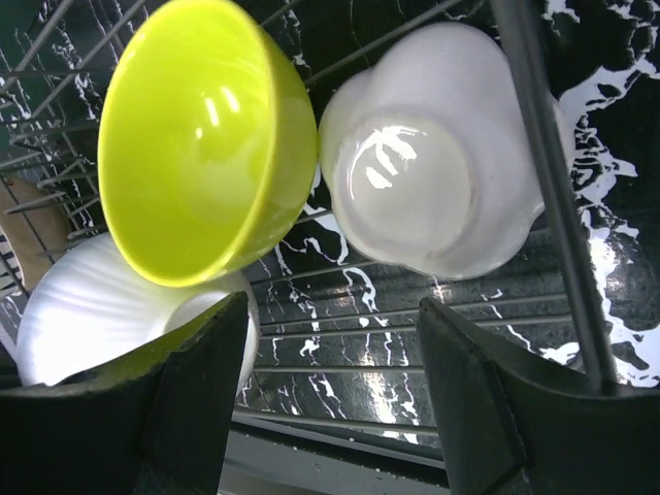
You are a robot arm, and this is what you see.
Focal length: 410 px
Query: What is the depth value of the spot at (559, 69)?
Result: 6.0 inches
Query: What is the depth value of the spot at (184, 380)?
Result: 3.5 inches
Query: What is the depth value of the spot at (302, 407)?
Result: 13.2 inches
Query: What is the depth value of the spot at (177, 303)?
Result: 7.4 inches
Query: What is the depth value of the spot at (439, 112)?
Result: 5.1 inches
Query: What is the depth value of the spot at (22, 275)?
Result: 13.3 inches
